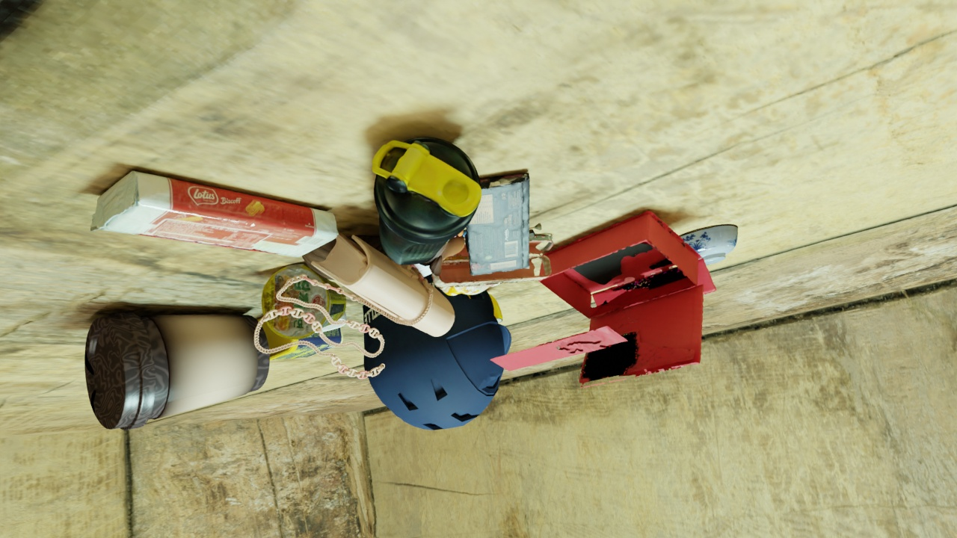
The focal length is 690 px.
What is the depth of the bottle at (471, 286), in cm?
100.3
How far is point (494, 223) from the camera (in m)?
0.78
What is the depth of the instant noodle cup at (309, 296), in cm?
96.8
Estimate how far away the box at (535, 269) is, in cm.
96.0
